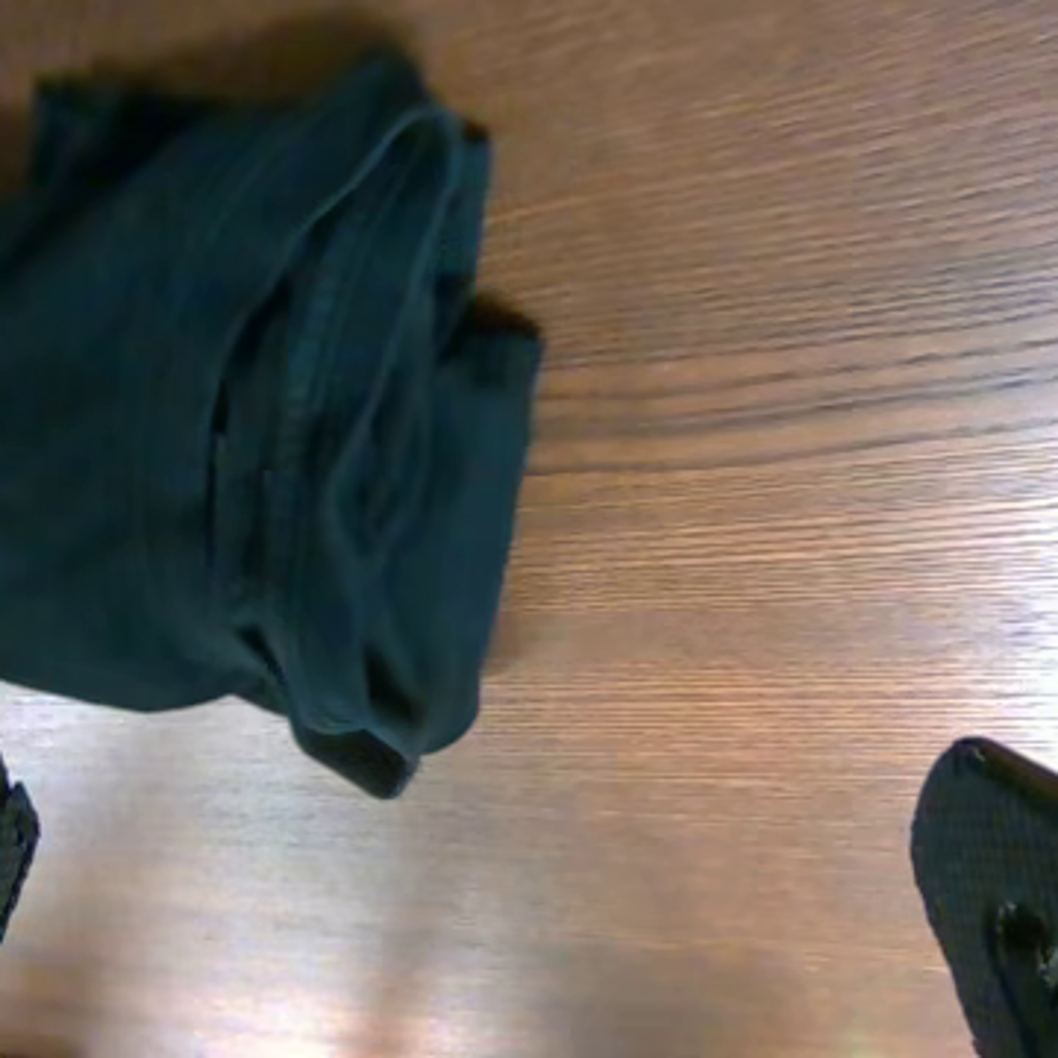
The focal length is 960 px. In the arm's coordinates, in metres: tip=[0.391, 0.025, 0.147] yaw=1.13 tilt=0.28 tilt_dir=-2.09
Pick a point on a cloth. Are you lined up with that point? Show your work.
Cloth: at (192, 392)
Where the gripper would land: (647, 421)
Offset right in the image ≈ -0.096 m
Offset up in the image ≈ 0.012 m
Image right, in the arm's axes = (cos(yaw), sin(yaw)) = (cos(1.13), sin(1.13)) = (0.427, 0.904)
Image up, in the arm's axes = (-sin(yaw), cos(yaw)) = (-0.904, 0.427)
Move = offset right × image right + offset up × image up = -0.096 × (0.427, 0.904) + 0.012 × (-0.904, 0.427) = (-0.052, -0.082) m
Goal = tip + move = (0.391, 0.025) + (-0.052, -0.082) = (0.339, -0.057) m
Distance to move = √((-0.052)² + (-0.082)²) = 0.097 m
Lined up (within 0.02 m)? 0.097 ≥ 0.02, so no
